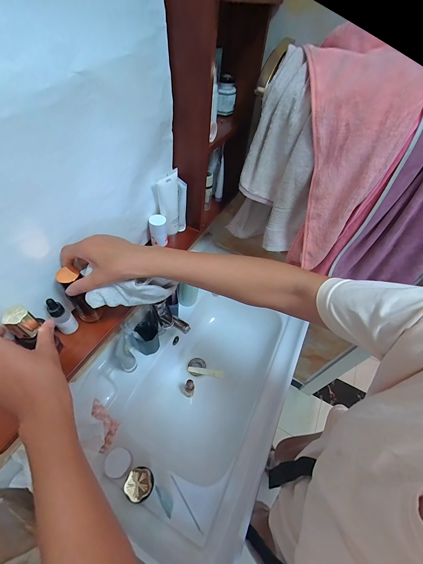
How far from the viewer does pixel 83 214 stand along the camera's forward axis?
1.179 feet

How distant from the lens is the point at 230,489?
0.54 metres

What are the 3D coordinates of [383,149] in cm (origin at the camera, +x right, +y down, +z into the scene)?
(29.2, -22.5, 40.7)

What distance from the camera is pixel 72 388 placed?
1.719 feet

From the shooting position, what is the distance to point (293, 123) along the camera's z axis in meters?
0.44

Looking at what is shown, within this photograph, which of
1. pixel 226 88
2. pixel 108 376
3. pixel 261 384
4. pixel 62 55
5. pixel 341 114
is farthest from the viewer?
pixel 261 384

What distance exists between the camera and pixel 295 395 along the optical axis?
1.37m

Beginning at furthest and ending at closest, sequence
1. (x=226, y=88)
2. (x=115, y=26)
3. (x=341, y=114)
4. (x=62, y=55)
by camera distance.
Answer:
(x=226, y=88), (x=341, y=114), (x=115, y=26), (x=62, y=55)

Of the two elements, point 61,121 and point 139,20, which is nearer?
point 61,121

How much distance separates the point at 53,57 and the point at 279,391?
881 mm

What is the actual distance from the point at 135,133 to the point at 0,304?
31.5 centimetres

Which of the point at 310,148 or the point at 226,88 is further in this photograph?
the point at 226,88

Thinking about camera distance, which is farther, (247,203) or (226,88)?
(247,203)

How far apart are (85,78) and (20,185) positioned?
149mm

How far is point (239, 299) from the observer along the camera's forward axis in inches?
14.68

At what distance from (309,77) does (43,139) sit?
0.43 m

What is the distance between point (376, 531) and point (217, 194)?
26.79 inches

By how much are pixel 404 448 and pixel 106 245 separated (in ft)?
1.28

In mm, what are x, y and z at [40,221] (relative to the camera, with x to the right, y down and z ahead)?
(-219, -78, 306)

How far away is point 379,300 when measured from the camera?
26.4 cm

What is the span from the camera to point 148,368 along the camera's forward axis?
69.9 cm

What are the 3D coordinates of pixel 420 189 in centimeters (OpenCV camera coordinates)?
(37.0, -16.3, 42.4)

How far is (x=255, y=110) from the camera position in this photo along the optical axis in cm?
54.8
